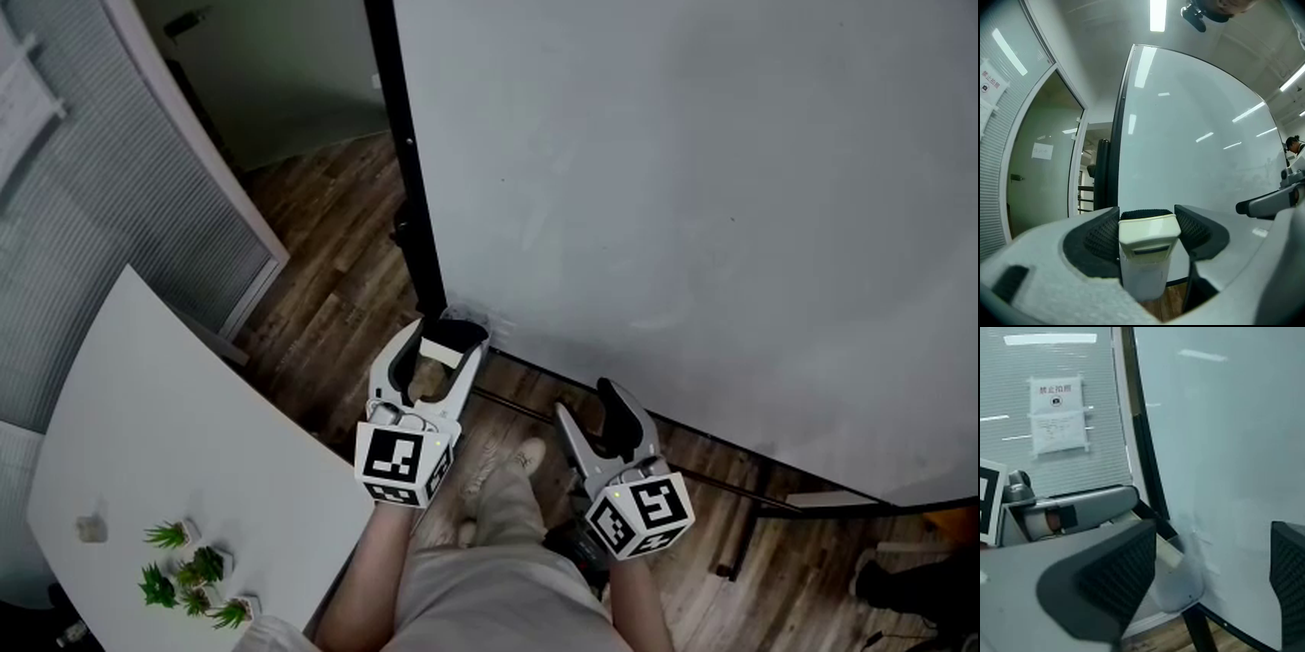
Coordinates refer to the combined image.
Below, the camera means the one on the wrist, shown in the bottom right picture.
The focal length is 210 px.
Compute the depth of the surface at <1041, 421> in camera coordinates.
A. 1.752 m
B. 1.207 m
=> B
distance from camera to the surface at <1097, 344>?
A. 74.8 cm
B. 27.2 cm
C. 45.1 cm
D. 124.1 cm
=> D
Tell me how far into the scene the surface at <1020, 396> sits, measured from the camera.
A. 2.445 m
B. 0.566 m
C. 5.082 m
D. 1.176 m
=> D
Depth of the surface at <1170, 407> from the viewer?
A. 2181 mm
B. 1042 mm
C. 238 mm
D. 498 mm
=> C
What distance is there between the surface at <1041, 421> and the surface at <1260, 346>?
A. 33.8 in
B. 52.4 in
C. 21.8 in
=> B
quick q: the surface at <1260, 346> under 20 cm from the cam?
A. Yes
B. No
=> A
